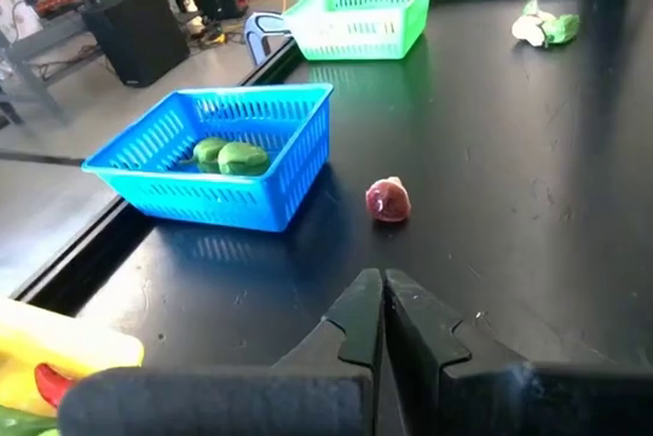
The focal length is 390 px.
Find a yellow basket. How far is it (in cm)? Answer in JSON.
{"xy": [17, 337], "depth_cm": 19.1}
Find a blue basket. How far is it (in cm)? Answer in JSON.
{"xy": [272, 116], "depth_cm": 31.5}
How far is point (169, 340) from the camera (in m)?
0.22
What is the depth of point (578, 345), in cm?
17.4
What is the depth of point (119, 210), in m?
0.29
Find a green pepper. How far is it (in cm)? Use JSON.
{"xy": [4, 417], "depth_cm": 18.9}
